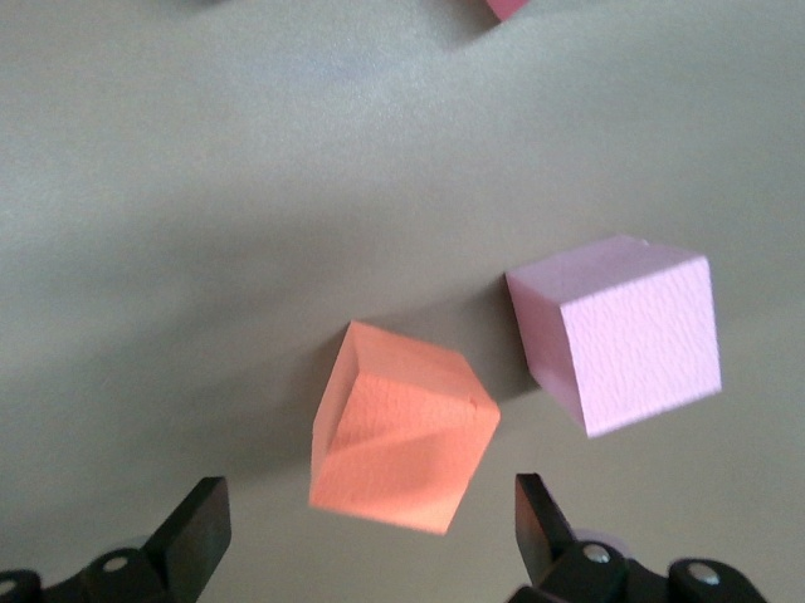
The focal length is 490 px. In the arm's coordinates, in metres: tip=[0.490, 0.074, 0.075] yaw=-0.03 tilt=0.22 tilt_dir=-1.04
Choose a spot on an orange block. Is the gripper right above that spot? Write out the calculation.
Orange block: at (401, 431)
Where the gripper would land: (369, 447)
Offset right in the picture ~ 0.012 m
Offset up in the picture ~ 0.006 m
Picture right, in the arm's axes = (cos(yaw), sin(yaw)) = (cos(-0.03), sin(-0.03)) = (1.000, -0.030)
Picture up, in the arm's axes = (-sin(yaw), cos(yaw)) = (0.030, 1.000)
Move = offset right * picture right + offset up * picture up = 0.012 * (1.000, -0.030) + 0.006 * (0.030, 1.000) = (0.012, 0.006) m
New position = tip + move = (0.490, 0.074) + (0.012, 0.006) = (0.502, 0.080) m
Distance to move = sqrt(0.012**2 + 0.006**2) = 0.013 m
Lined up (within 0.02 m)? 0.013 < 0.02, so yes
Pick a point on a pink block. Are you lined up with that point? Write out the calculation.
Pink block: at (619, 331)
Where the gripper would land: (369, 447)
Offset right in the picture ~ 0.095 m
Offset up in the picture ~ 0.041 m
Picture right, in the arm's axes = (cos(yaw), sin(yaw)) = (cos(-0.03), sin(-0.03)) = (1.000, -0.030)
Picture up, in the arm's axes = (-sin(yaw), cos(yaw)) = (0.030, 1.000)
Move = offset right * picture right + offset up * picture up = 0.095 * (1.000, -0.030) + 0.041 * (0.030, 1.000) = (0.096, 0.038) m
New position = tip + move = (0.490, 0.074) + (0.096, 0.038) = (0.586, 0.112) m
Distance to move = sqrt(0.096**2 + 0.038**2) = 0.103 m
Lined up (within 0.02 m)? 0.103 >= 0.02, so no
